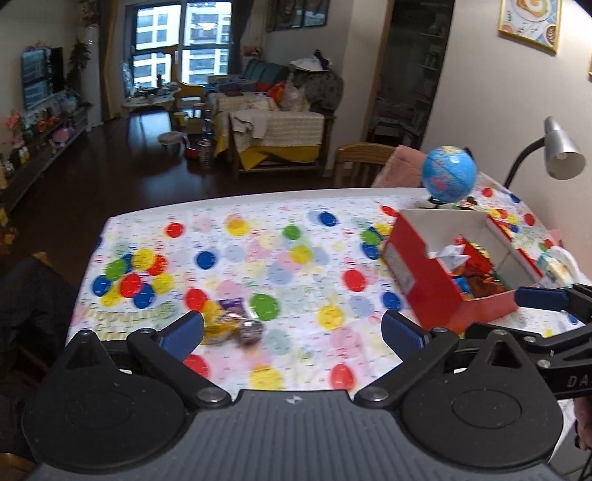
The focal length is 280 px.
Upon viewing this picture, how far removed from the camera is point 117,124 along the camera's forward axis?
333.3cm

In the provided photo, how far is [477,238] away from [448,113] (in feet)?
2.841

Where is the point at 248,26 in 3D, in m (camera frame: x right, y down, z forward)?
(-0.741, -3.623, 3.437)

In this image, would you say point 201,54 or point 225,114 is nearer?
point 225,114

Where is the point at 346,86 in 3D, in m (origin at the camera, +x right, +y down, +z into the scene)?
(0.433, -1.297, 1.940)

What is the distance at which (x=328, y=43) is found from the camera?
1922mm

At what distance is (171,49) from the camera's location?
3.322m

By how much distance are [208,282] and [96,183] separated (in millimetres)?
2341

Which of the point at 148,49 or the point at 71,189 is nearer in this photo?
the point at 71,189

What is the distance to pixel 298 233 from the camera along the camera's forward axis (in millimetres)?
554

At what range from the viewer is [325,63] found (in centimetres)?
191.6

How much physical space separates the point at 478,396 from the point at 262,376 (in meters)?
0.312

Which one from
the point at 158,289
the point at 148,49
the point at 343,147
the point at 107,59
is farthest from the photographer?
the point at 148,49

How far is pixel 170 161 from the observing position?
2.418m

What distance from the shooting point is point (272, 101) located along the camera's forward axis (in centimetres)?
206.4

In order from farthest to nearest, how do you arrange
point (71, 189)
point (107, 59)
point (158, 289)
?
point (107, 59) > point (71, 189) > point (158, 289)

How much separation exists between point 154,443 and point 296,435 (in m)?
0.029

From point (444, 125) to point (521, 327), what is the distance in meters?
1.082

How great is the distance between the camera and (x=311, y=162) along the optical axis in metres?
2.258

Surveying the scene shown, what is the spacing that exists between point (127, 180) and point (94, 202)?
0.407 m

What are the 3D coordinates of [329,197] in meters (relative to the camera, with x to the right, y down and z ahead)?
(0.090, -0.122, 0.680)

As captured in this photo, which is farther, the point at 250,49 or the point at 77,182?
the point at 250,49

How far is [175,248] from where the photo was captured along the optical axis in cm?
47.8
